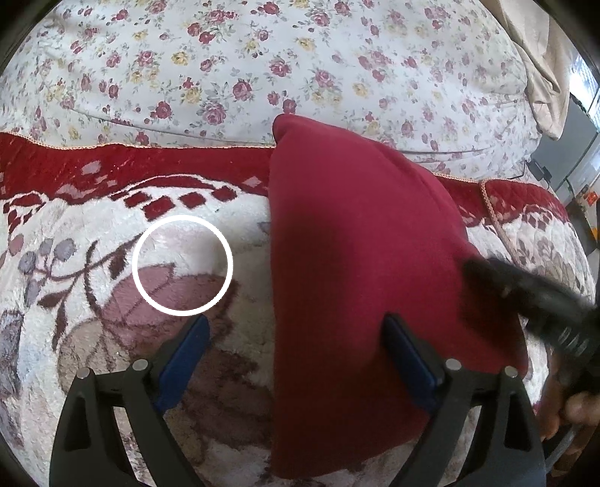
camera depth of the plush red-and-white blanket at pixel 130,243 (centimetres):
14.4
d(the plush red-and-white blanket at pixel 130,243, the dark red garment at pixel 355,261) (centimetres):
16.0
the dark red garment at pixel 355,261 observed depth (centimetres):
11.5
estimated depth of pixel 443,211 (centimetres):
16.1
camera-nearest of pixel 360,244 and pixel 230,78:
pixel 360,244
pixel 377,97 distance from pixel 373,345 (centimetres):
34.0
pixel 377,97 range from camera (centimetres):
27.6
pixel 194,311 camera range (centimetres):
12.6
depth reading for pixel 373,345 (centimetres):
9.7
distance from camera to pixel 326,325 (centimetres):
9.9
